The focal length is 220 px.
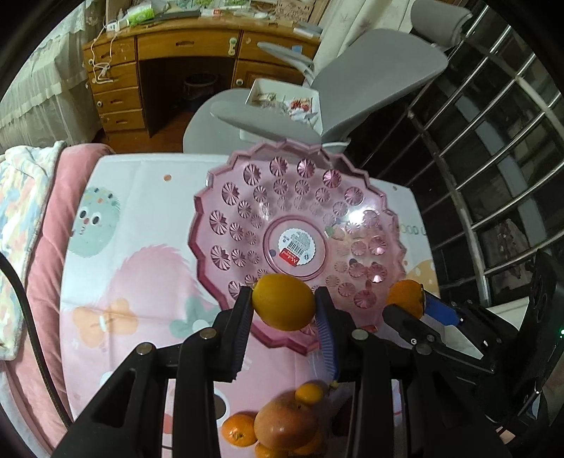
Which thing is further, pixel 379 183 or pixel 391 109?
pixel 391 109

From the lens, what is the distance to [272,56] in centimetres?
70.3

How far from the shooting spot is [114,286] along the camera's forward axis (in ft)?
0.698

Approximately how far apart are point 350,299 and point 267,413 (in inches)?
6.59

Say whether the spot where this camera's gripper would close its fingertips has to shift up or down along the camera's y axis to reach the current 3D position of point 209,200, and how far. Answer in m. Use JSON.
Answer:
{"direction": "up", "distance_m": 0.077}

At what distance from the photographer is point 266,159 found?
28.1cm

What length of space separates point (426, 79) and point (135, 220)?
54.1cm

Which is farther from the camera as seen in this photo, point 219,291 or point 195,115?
point 195,115

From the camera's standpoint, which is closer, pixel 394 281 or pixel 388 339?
pixel 394 281

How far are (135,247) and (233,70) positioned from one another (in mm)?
945

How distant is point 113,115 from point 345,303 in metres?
1.414

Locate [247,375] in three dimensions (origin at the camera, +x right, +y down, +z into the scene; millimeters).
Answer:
(-40, 163, 220)

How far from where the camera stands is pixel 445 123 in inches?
16.80

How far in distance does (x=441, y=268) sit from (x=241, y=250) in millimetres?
531

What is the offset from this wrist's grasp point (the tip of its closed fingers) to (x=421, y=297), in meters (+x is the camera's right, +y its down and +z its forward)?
(0.117, 0.014, 0.018)

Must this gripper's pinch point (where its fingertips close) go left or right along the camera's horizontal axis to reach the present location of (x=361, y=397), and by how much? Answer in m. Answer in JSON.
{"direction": "right", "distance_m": 0.023}

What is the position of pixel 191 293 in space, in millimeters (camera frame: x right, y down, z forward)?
(-108, 66, 241)

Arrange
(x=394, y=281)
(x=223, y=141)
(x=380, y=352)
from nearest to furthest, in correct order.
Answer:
(x=380, y=352)
(x=394, y=281)
(x=223, y=141)

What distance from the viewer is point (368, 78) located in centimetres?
39.1

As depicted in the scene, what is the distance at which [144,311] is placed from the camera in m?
0.215

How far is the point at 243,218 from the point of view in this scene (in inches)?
10.84

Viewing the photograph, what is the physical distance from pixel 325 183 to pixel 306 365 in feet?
0.846

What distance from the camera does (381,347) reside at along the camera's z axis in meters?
0.064

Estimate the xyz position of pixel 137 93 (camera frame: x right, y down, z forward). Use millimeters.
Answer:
(-737, -749, 738)

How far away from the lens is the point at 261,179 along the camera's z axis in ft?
0.944

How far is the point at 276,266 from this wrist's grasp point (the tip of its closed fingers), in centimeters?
15.1

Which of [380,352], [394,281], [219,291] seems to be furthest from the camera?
[394,281]
